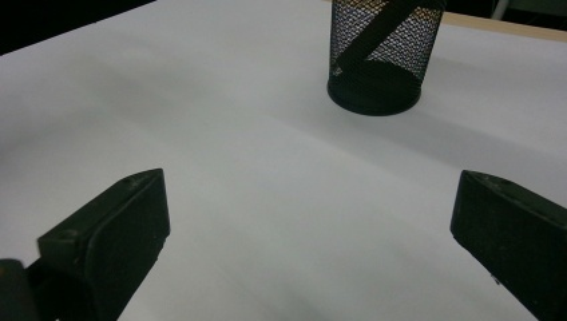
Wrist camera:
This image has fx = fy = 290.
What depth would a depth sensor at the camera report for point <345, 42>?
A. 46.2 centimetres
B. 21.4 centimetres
B

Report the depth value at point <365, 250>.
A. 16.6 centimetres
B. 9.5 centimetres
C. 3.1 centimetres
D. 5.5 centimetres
A

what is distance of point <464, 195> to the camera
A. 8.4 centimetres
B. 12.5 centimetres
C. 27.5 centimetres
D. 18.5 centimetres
A

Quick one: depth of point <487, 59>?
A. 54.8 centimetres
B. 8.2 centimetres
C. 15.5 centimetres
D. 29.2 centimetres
D

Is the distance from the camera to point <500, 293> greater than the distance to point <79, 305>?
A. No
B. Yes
B

